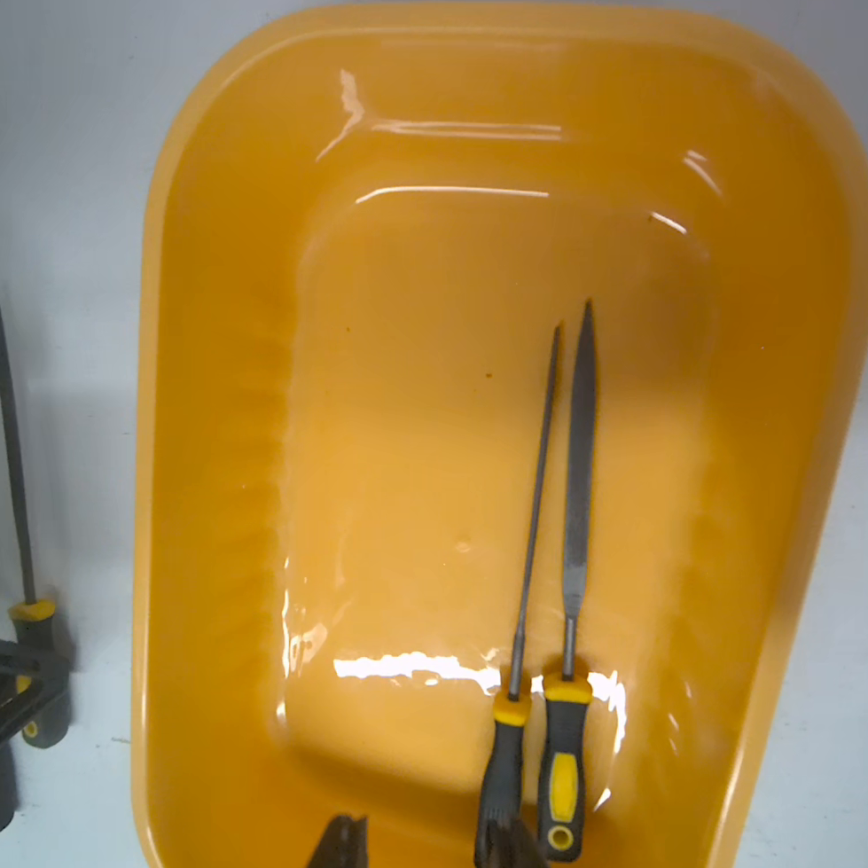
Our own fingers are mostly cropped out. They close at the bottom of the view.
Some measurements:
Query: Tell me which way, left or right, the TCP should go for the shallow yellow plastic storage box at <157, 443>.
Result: Left
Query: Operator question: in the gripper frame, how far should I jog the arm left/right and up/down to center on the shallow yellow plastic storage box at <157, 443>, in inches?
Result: Left 2.9 in, up 1.1 in
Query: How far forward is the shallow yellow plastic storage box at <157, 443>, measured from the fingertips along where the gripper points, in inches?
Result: 3.7 in
